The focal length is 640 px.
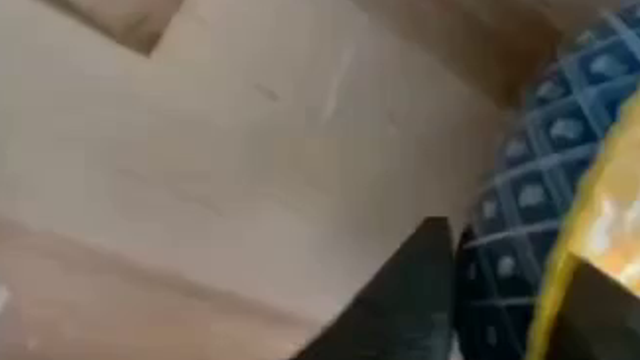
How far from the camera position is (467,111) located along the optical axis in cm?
12.2

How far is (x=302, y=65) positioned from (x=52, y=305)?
0.059 m

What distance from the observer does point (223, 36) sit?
10.7 cm

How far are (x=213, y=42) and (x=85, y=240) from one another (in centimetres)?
4.0

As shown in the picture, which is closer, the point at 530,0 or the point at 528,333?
the point at 528,333

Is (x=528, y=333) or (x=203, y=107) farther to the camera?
(x=203, y=107)

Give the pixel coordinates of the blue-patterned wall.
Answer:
(495,294)

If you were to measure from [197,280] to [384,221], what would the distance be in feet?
0.119

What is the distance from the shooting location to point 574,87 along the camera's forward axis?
8.2 cm

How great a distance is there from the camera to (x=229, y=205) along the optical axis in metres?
0.118

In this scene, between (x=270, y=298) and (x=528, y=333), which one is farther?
(x=270, y=298)

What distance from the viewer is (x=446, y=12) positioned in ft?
0.371

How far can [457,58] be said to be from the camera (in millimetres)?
117

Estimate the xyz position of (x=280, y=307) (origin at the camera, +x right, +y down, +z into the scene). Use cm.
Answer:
(-0.7, 2.5, 12.9)

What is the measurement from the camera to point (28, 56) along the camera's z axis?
0.336ft

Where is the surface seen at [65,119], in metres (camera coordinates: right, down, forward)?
(-0.039, -0.010, 0.107)

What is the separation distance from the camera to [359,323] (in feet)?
0.230
